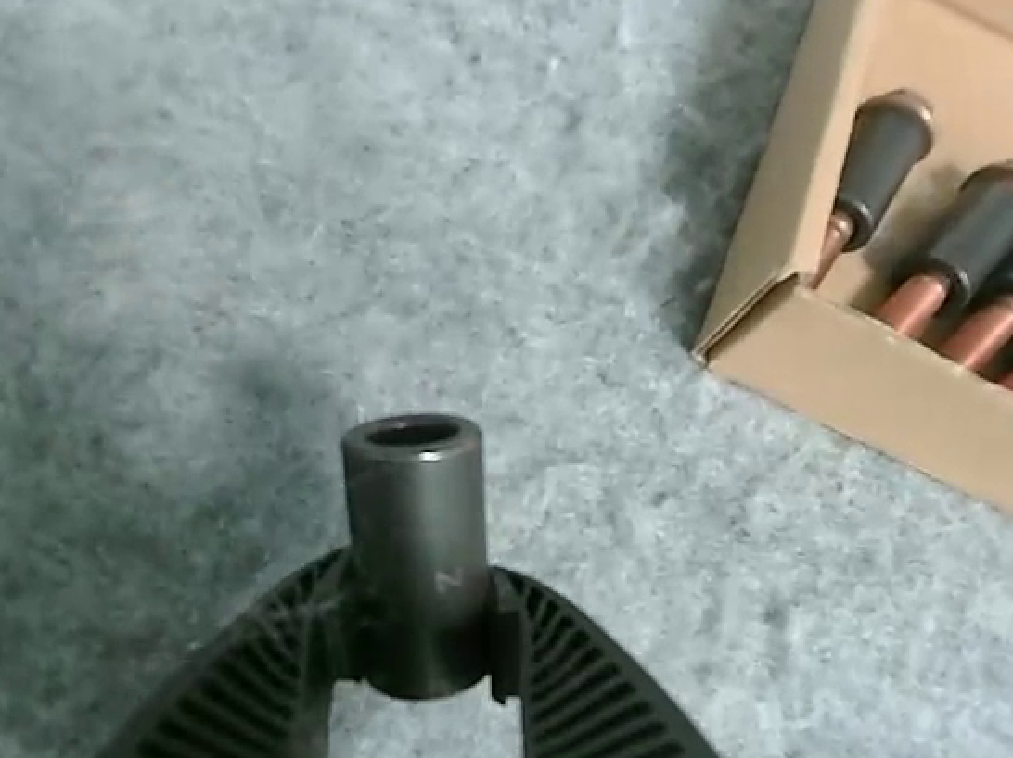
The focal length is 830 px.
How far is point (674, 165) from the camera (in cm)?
20.6
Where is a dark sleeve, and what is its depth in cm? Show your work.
Location: (412, 516)
Endpoints: (411, 414), (423, 697)
Size in pixels = √((423 − 411)² + (697 − 414)²) = 283 px
Actual size ≈ 3.8 cm
Distance = focal length × actual size / size in pixels = 830 × 3.8 / 283 = 11.1 cm
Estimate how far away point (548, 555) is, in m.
0.165
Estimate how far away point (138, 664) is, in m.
0.143
